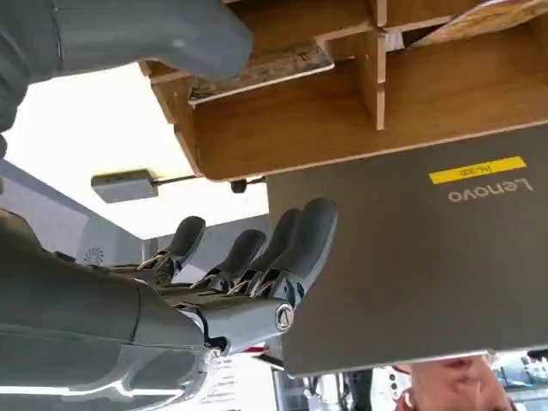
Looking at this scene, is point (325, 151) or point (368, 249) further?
point (368, 249)

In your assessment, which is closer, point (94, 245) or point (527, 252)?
point (527, 252)

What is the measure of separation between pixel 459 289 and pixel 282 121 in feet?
0.56

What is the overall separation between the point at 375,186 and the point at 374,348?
14.5 cm

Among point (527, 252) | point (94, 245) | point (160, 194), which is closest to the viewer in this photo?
point (527, 252)

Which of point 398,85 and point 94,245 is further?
point 94,245

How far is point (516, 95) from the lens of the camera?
0.649 ft

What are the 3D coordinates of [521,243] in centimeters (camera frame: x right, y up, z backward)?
(17.9, -2.8, -27.6)

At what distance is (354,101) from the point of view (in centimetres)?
21.3

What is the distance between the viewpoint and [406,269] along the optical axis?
0.924ft

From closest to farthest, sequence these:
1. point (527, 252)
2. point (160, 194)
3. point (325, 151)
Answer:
point (325, 151) → point (527, 252) → point (160, 194)

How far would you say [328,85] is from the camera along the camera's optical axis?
222mm

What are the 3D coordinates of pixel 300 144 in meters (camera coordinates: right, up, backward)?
(0.015, 0.034, -0.205)

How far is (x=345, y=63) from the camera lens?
0.740ft

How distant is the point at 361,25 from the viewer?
15.9cm

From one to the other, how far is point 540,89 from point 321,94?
112mm

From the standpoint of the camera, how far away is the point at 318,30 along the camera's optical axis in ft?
0.53

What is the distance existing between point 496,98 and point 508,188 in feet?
0.45

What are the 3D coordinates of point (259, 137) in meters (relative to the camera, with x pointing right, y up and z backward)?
(-0.008, 0.039, -0.212)

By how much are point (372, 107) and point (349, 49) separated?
4.3cm

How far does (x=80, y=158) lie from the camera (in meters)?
0.41

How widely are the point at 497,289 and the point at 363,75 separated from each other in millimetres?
174

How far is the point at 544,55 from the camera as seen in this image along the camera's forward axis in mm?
206
